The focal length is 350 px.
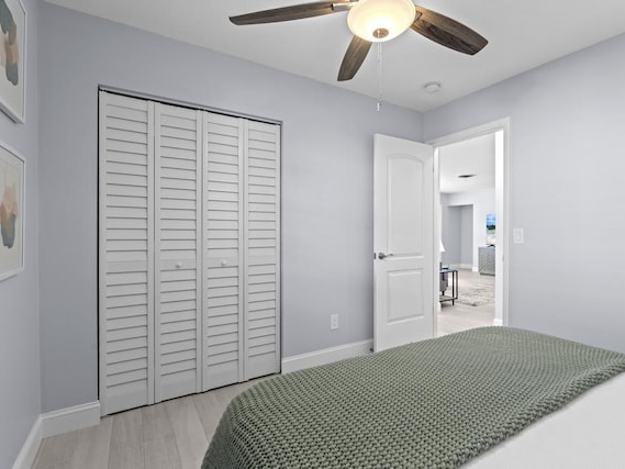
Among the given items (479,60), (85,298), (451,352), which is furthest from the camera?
(479,60)

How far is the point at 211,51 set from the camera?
2.55m

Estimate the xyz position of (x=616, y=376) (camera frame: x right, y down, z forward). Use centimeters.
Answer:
(114, 53, 125)

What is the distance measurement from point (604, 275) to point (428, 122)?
2151mm

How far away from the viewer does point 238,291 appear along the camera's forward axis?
2674mm

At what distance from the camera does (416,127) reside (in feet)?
12.1

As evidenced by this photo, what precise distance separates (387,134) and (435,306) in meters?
1.84

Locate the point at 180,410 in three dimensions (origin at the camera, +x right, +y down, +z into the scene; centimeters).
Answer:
(-86, 115, 232)

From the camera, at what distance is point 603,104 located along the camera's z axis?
89.1 inches

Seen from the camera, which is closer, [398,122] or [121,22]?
[121,22]

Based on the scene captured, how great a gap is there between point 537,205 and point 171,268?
9.11ft

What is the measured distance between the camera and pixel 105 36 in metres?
2.21

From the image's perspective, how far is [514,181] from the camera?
2817 millimetres

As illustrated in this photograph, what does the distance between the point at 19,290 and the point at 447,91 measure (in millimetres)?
3391

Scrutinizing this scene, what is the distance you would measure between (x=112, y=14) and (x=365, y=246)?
8.24 feet

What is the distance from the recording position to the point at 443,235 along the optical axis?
35.7 ft

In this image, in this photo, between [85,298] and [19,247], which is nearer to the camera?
[19,247]

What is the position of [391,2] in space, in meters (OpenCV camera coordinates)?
(0.32, -0.92, 1.37)

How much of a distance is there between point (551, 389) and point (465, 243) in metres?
10.9

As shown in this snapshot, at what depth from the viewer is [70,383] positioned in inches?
83.6

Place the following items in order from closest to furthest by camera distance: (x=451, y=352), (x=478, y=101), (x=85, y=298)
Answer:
(x=451, y=352)
(x=85, y=298)
(x=478, y=101)

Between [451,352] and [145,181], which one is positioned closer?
[451,352]

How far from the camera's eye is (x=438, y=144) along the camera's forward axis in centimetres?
355
